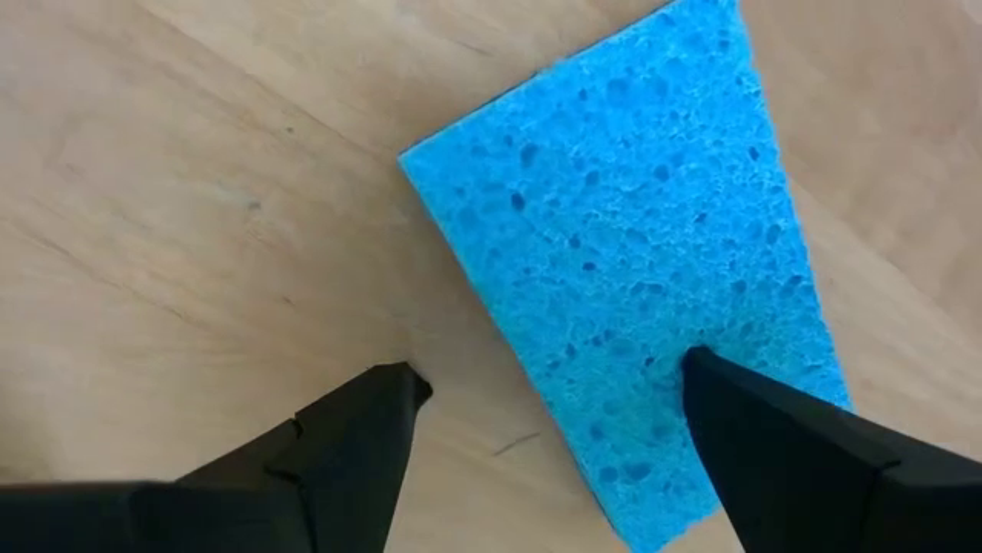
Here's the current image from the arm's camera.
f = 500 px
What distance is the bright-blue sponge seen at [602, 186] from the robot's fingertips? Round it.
0.04 meters
